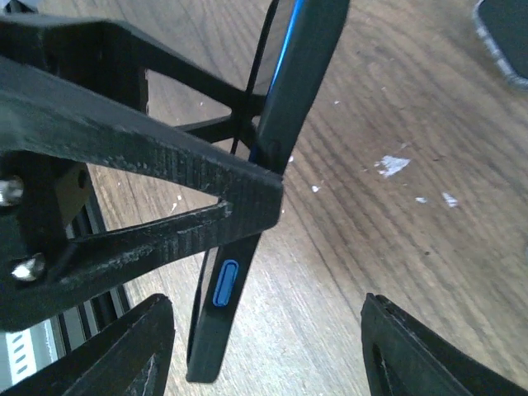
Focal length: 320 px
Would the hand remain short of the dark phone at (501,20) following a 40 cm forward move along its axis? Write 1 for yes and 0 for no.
0
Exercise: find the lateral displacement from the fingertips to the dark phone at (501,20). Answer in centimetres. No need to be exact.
15 cm right
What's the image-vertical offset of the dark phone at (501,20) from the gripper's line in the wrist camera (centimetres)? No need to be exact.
9 cm up
